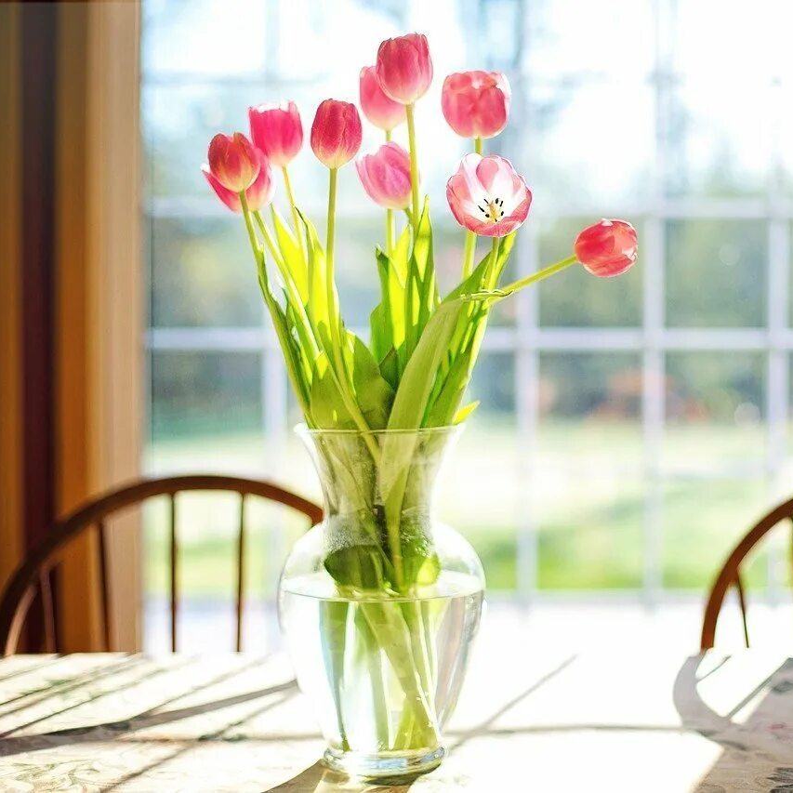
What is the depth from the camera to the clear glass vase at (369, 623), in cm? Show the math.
Edges: (384, 431), (378, 779)
True size across the line of sight ~ 26.3 cm
Size in pixels = sqrt((384 - 378)**2 + (779 - 431)**2) = 348 px
Focal length ~ 1120 px
Distance from the camera = focal length * true size / size in pixels = 1120 * 26.3 / 348 = 84.6 cm
